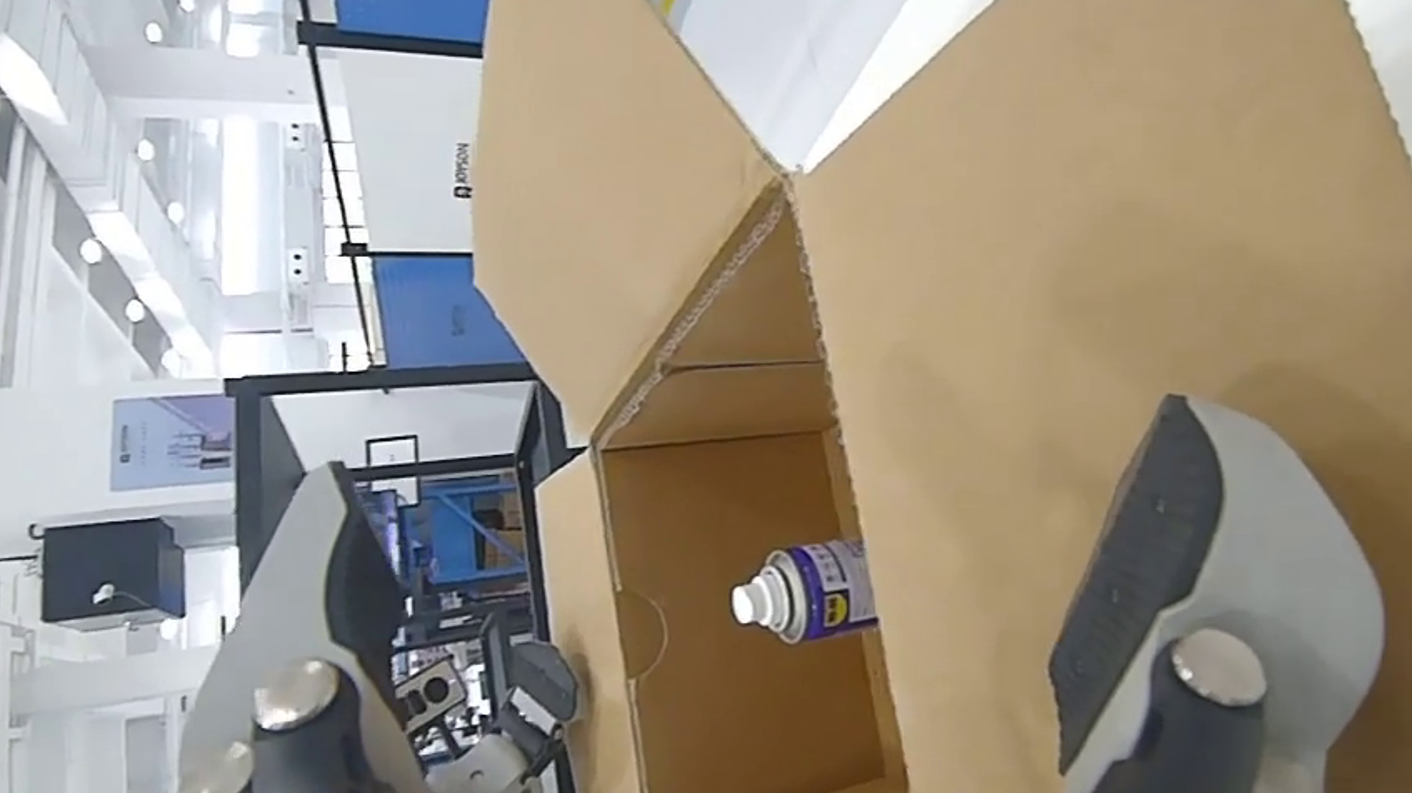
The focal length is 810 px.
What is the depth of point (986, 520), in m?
0.162
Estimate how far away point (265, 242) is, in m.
5.010
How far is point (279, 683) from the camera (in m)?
0.077
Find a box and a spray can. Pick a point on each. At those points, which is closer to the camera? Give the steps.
Box: pixel (1147, 182), depth ~ 12.4 cm
Spray can: pixel (814, 592), depth ~ 36.6 cm
Compare the depths: 12.4 < 36.6
Closer: box
